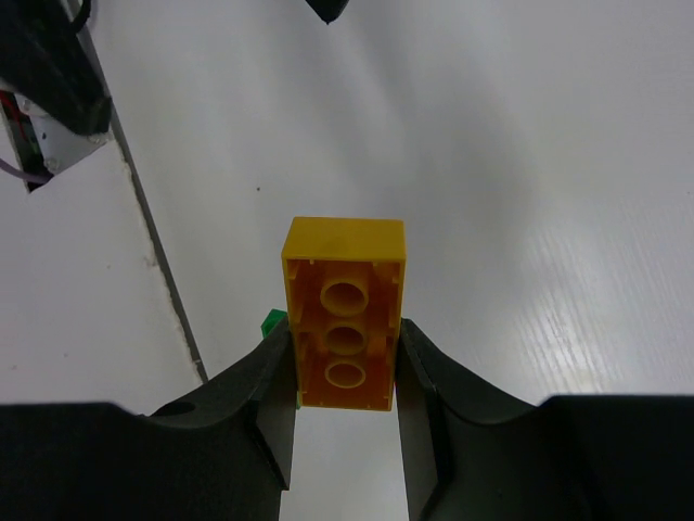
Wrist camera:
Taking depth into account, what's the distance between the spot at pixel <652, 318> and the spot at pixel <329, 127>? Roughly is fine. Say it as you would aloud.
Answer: ten inches
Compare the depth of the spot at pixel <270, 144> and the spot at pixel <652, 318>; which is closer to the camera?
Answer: the spot at pixel <652, 318>
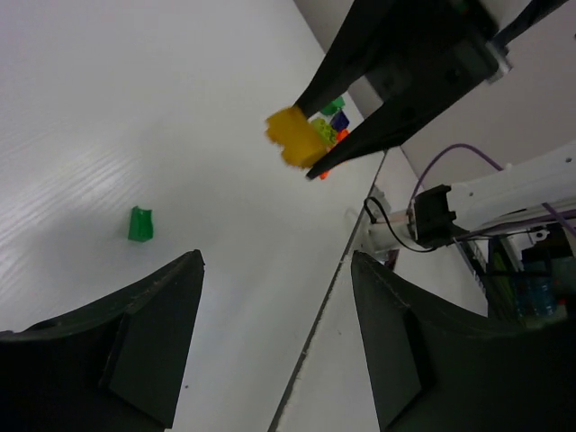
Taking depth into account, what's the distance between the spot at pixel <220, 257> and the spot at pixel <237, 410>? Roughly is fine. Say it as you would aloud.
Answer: six inches
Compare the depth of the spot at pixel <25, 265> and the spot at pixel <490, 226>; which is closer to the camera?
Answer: the spot at pixel <25, 265>
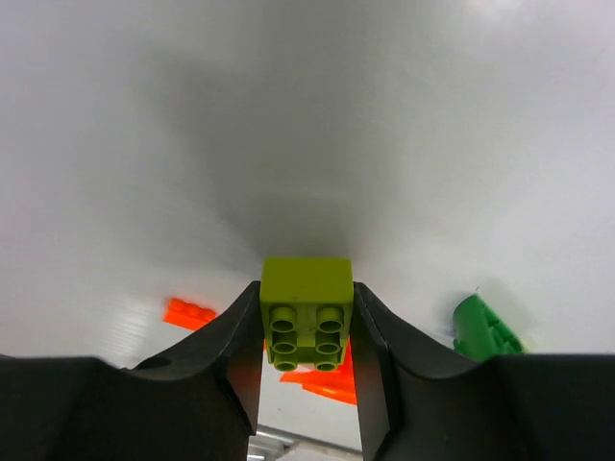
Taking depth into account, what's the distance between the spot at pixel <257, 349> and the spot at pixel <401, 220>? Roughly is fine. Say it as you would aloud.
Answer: three inches
